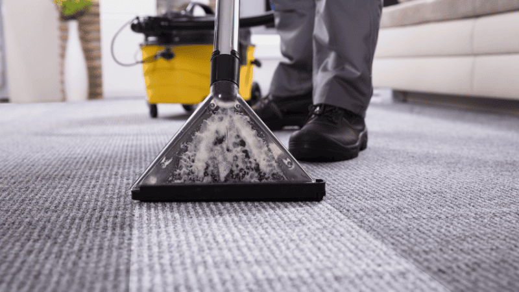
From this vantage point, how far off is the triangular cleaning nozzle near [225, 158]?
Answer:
85.6 centimetres
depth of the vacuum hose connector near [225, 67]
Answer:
85.7 centimetres
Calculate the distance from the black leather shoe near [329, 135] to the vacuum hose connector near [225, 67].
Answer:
34.9 centimetres
